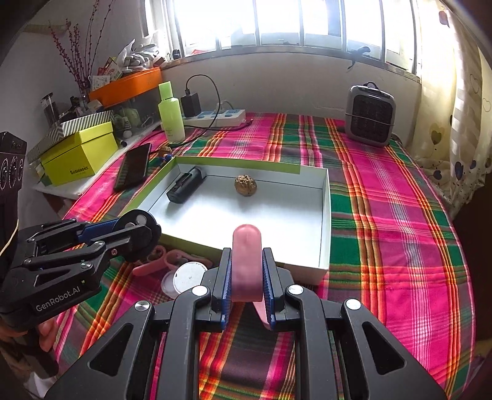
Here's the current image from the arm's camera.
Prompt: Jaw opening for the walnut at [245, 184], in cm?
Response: 3.1 cm

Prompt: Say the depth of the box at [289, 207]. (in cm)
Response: 23.5 cm

